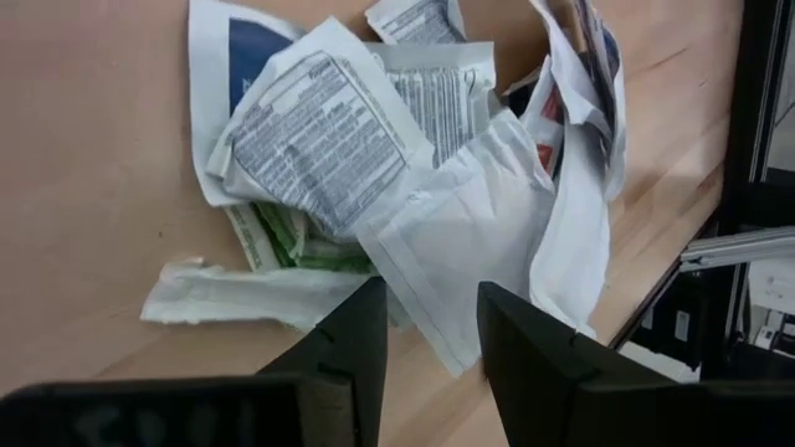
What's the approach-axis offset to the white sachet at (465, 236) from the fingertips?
0.4 inches

